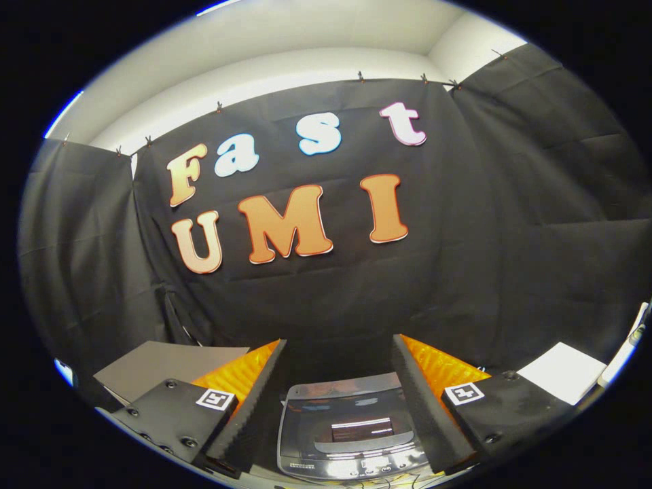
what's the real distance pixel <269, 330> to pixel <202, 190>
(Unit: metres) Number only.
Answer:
0.847
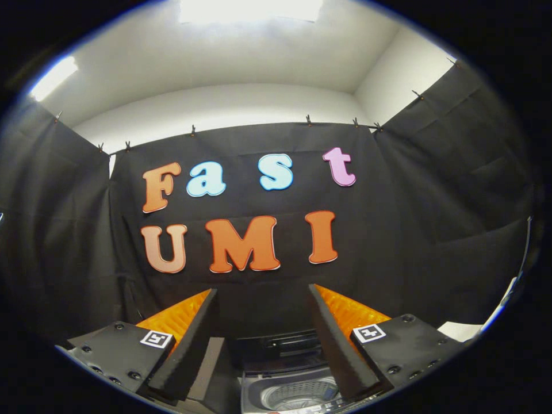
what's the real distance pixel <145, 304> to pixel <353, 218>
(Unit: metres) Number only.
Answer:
1.453
